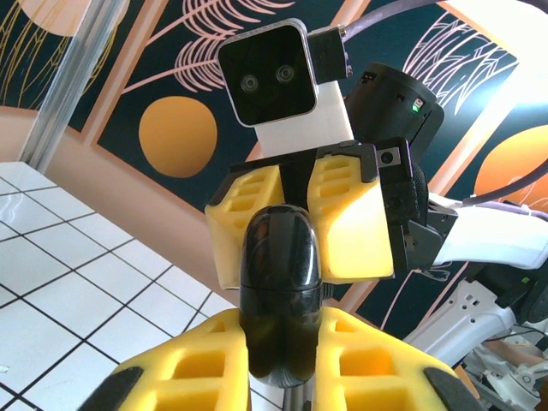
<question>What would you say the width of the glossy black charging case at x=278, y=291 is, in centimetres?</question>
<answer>About 2.0 cm.</answer>
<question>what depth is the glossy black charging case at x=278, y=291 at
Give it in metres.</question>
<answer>About 0.077 m.</answer>
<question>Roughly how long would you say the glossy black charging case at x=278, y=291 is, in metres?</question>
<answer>About 0.046 m.</answer>
